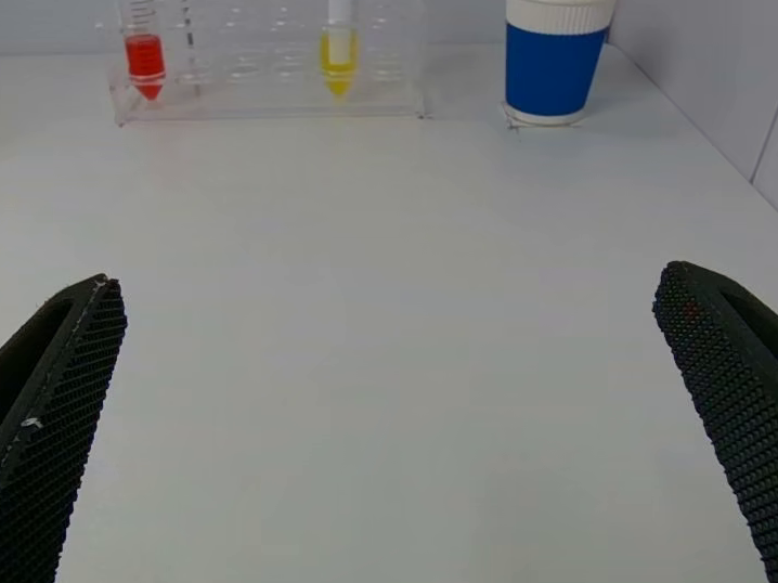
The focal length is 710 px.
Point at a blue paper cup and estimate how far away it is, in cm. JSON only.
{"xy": [559, 3], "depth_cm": 45.5}
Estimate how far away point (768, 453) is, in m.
0.092
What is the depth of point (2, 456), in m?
0.084
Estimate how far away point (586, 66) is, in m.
0.487
